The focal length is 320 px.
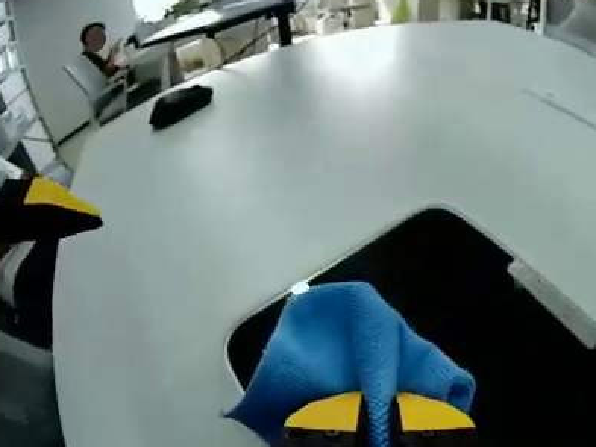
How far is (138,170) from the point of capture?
0.331m

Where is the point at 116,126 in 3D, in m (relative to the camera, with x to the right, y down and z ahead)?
(-0.336, -0.177, 0.494)

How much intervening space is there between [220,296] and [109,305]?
0.095 metres

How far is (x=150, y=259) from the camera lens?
219 mm

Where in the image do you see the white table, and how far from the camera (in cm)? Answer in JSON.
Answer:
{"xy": [360, 125], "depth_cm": 29.4}

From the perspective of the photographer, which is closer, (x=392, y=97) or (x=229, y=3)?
(x=392, y=97)

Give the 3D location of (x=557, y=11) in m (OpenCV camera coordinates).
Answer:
(1.430, -1.373, 1.129)

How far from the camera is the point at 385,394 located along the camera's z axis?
0.094 metres

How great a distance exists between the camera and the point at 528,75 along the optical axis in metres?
0.368

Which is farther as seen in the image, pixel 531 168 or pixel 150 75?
pixel 150 75

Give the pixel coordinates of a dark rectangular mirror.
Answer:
(572, 382)

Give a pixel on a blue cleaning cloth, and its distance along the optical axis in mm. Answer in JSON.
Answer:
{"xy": [341, 352], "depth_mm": 117}

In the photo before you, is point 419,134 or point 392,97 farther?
point 392,97

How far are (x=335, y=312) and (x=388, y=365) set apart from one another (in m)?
0.033

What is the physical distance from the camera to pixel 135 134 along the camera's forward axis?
0.424 metres

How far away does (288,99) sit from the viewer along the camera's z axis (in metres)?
0.374

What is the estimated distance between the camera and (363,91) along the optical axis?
0.354 metres

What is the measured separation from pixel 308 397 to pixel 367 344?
0.030 meters

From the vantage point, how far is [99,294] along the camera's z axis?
0.208 metres

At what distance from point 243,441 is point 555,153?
0.324m
